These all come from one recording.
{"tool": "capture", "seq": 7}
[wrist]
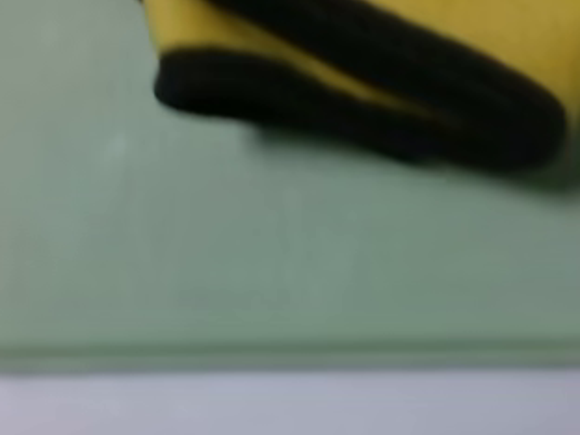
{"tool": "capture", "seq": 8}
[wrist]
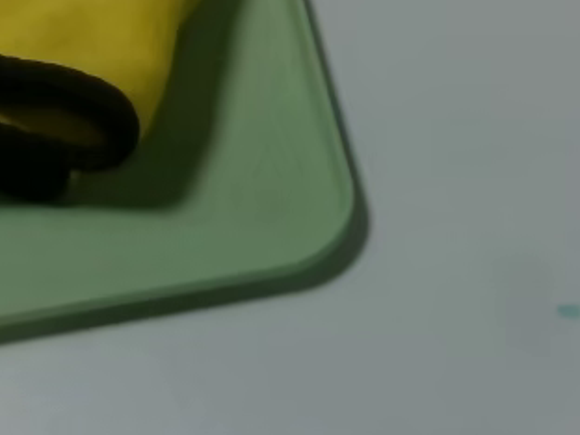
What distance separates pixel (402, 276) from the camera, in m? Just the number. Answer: 0.405
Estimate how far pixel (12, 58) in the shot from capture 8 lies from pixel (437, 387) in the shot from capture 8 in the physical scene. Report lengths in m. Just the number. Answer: 0.185
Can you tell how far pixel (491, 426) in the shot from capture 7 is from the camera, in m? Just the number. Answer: 0.300
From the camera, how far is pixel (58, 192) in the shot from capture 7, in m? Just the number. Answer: 0.323
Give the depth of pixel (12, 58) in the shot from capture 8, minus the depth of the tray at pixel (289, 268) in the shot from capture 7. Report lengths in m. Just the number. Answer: 0.088
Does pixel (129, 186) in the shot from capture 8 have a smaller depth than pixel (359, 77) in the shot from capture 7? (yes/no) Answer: No
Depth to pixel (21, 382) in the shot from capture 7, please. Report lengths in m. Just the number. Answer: 0.323
